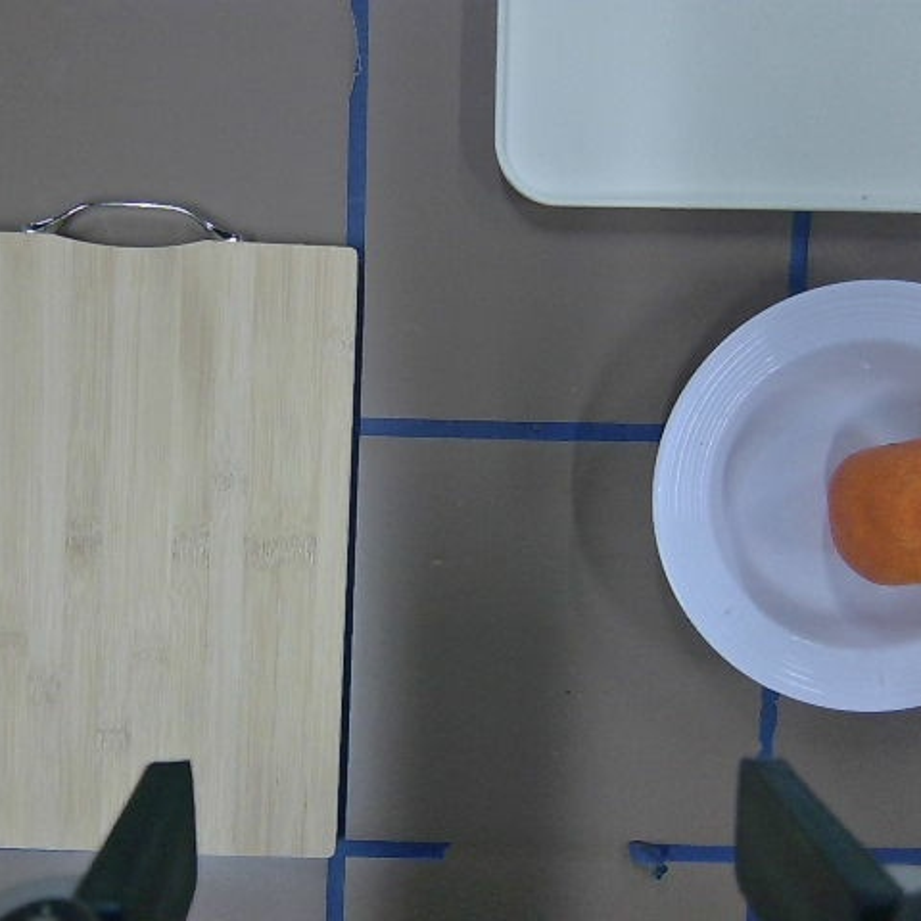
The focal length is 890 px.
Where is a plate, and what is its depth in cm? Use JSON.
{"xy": [850, 365], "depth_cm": 46.6}
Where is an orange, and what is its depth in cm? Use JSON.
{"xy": [910, 503], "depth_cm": 43.3}
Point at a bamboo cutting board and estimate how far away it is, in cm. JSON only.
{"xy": [125, 421], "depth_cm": 46.6}
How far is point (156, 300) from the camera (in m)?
0.462
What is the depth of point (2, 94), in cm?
46.9
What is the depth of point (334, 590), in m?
0.476
